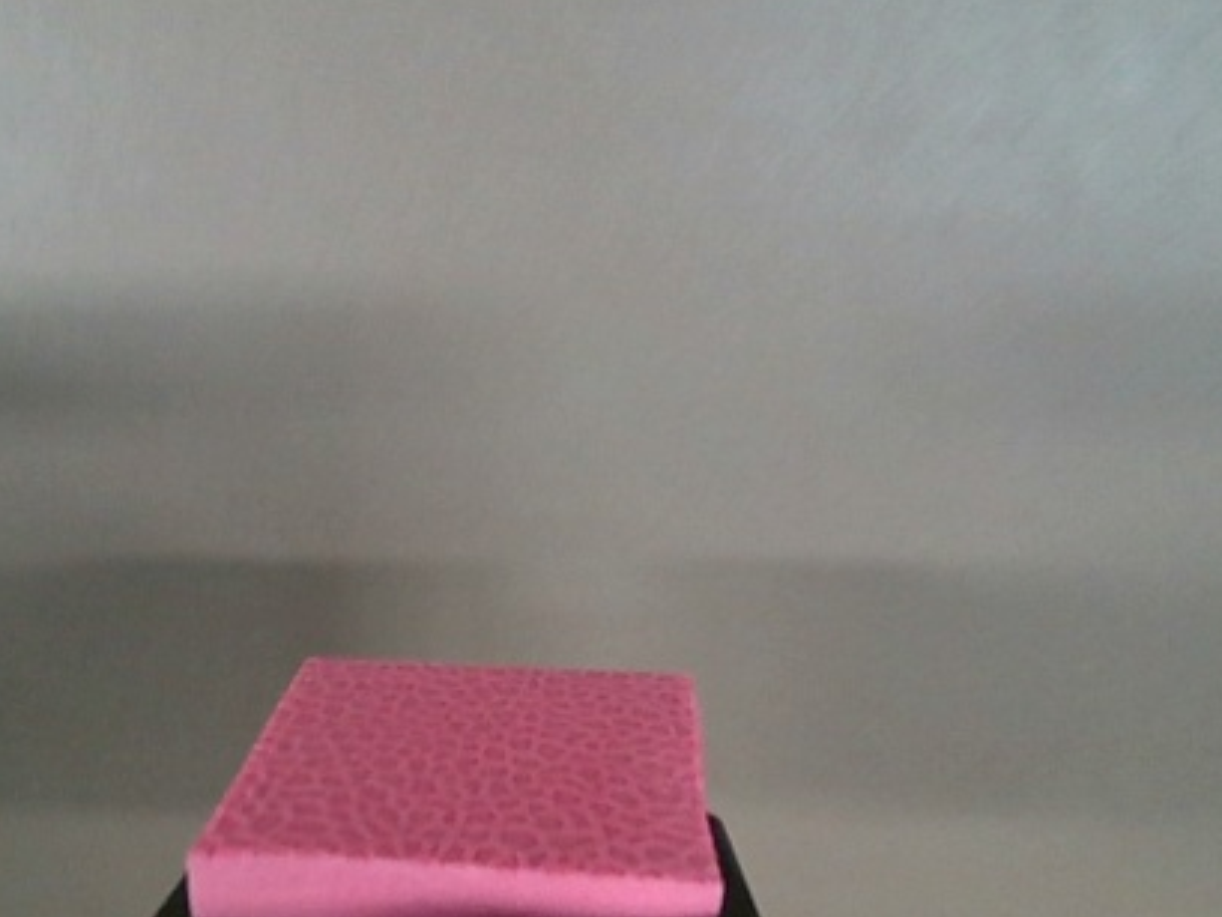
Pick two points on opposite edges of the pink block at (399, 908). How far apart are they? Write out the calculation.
Real size ≈ 5.7 cm
Edge pixels: (192, 908), (718, 908)
Apparent size = 718 - 192 = 526 px
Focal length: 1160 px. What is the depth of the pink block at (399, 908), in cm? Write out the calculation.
Distance = focal length * real size / apparent size = 1160 * 5.7 / 526 = 12.6 cm
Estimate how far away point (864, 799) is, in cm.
30.2
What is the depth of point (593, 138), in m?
0.271
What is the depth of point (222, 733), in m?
0.302
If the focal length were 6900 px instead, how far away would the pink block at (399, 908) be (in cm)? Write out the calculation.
Distance = focal length * real size / apparent size = 6900 * 5.7 / 526 = 74.8 cm
